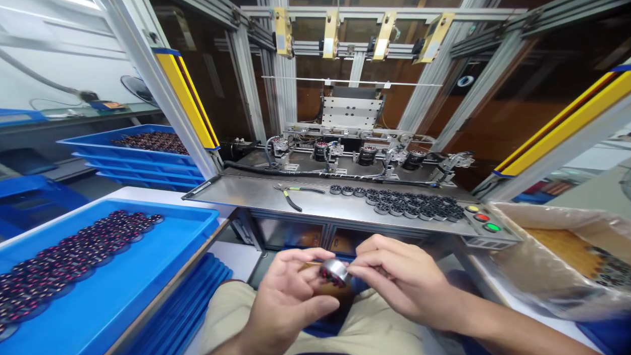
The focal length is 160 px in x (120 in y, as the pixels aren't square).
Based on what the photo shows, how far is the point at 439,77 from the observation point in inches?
35.19

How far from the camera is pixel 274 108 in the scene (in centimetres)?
116.8

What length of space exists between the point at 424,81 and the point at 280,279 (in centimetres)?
137.8

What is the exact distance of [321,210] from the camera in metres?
0.415

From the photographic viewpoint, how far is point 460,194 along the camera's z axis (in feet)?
1.665

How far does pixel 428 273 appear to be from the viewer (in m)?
0.134

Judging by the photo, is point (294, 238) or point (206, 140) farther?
point (294, 238)

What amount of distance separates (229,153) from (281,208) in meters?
0.477

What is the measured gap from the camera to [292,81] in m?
1.061

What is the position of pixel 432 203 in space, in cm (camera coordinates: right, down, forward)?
(32.8, 9.9, 43.8)

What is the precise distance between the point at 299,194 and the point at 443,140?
2.676ft

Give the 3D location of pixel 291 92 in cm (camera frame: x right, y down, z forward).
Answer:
(-16.9, -76.8, 110.3)

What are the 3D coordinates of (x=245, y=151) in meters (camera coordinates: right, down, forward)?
(-0.312, -0.148, 0.706)

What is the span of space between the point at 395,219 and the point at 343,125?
0.589 meters

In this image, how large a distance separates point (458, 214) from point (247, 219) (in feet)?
2.440

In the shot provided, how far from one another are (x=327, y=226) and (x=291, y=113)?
108.2 cm

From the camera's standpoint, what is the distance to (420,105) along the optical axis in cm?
103.6

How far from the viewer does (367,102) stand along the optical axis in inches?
26.65

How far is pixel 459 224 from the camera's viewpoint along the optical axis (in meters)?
0.399
